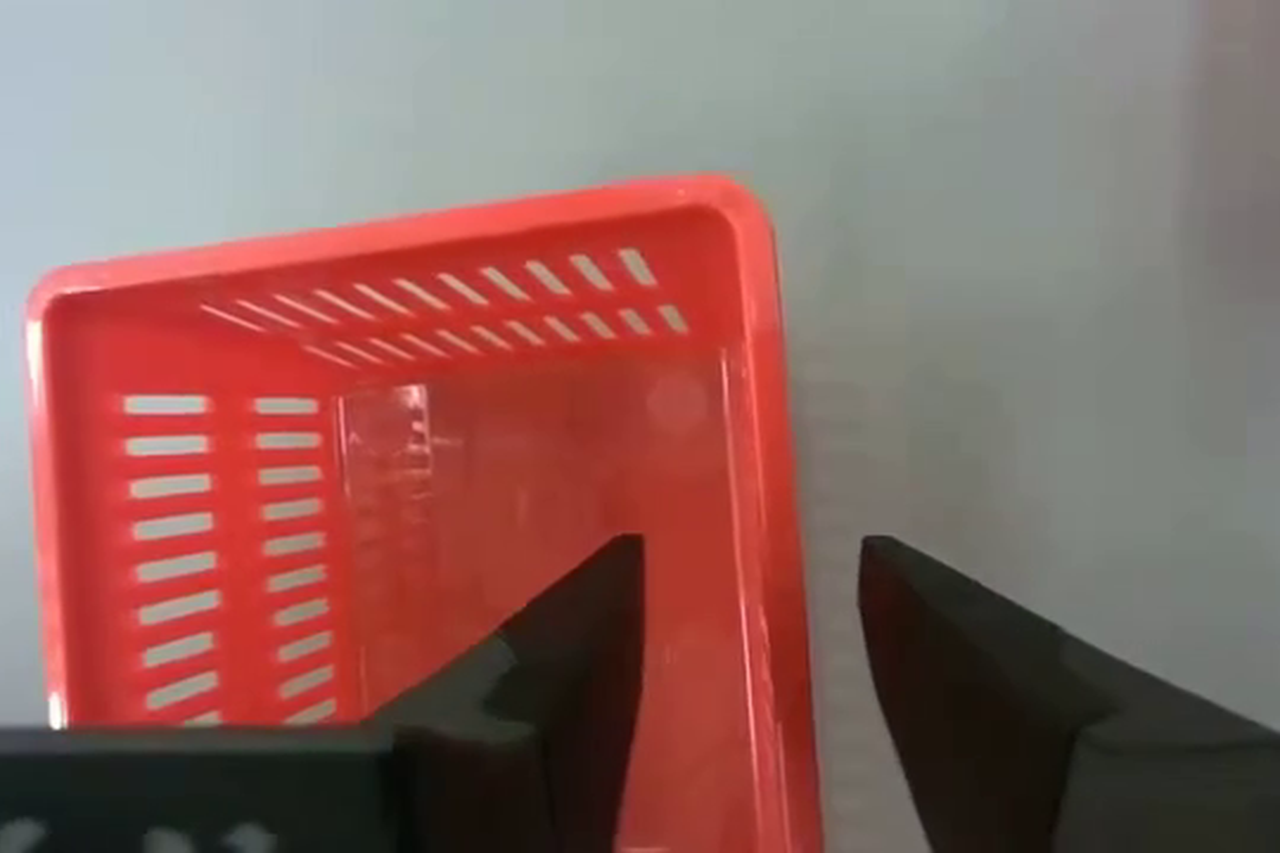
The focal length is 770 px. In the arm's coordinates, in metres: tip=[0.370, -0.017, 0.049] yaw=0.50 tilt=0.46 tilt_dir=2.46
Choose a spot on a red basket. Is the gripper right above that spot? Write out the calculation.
Red basket: pixel (363, 413)
Where the gripper would land: (755, 568)
Gap right in the picture: about -0.089 m
Gap up in the picture: about 0.028 m
Picture right, in the arm's axes = (cos(yaw), sin(yaw)) = (cos(0.50), sin(0.50)) = (0.878, 0.479)
Picture up, in the arm's axes = (-sin(yaw), cos(yaw)) = (-0.479, 0.878)
Move = gap right * picture right + gap up * picture up = -0.089 * (0.878, 0.479) + 0.028 * (-0.479, 0.878) = (-0.092, -0.018) m
Goal = tip + move = (0.370, -0.017) + (-0.092, -0.018) = (0.278, -0.035) m
Length of the move = sqrt((-0.092)^2 + (-0.018)^2) = 0.094 m
Lined up (within 0.02 m)? 0.094 >= 0.02, so no
